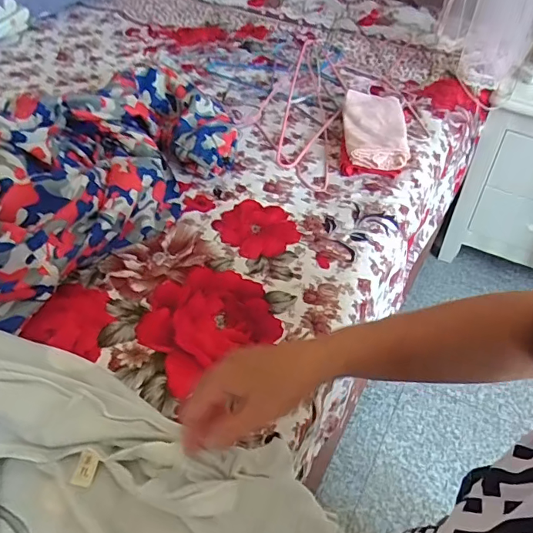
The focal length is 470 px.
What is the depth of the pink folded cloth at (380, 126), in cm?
81.1
